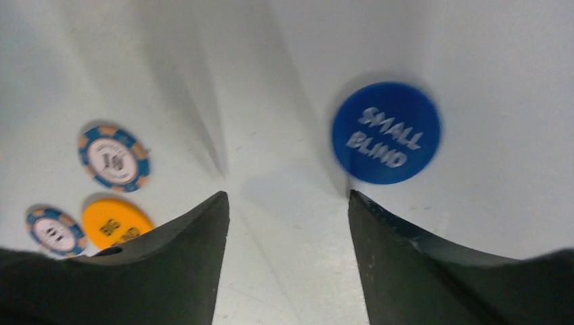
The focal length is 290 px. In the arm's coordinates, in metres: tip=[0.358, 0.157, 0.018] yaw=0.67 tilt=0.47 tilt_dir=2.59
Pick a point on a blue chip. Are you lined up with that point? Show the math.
Blue chip: pixel (385, 135)
Spot straight below the gripper: (289, 192)
Offset right in the image ≈ 0.044 m
Offset up in the image ≈ 0.036 m
Image right, in the arm's axes = (cos(yaw), sin(yaw)) = (cos(0.67), sin(0.67)) = (0.784, 0.621)
Image up, in the arm's axes = (-sin(yaw), cos(yaw)) = (-0.621, 0.784)
Move = offset right · image right + offset up · image up = 0.044 · (0.784, 0.621) + 0.036 · (-0.621, 0.784) = (0.012, 0.056) m
Goal = tip + move = (0.358, 0.157) + (0.012, 0.056) = (0.370, 0.213) m
Distance to move = √(0.012² + 0.056²) = 0.057 m
Lined up (within 0.02 m)? 0.057 ≥ 0.02, so no
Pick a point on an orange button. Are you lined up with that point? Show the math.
Orange button: pixel (116, 221)
Spot straight below the gripper: (289, 192)
Offset right in the image ≈ -0.108 m
Offset up in the image ≈ -0.030 m
Image right, in the arm's axes = (cos(yaw), sin(yaw)) = (cos(0.67), sin(0.67)) = (0.784, 0.621)
Image up, in the arm's axes = (-sin(yaw), cos(yaw)) = (-0.621, 0.784)
Move = offset right · image right + offset up · image up = -0.108 · (0.784, 0.621) + (-0.030) · (-0.621, 0.784) = (-0.066, -0.091) m
Goal = tip + move = (0.358, 0.157) + (-0.066, -0.091) = (0.292, 0.066) m
Distance to move = √((-0.066)² + (-0.091)²) = 0.112 m
Lined up (within 0.02 m)? 0.112 ≥ 0.02, so no
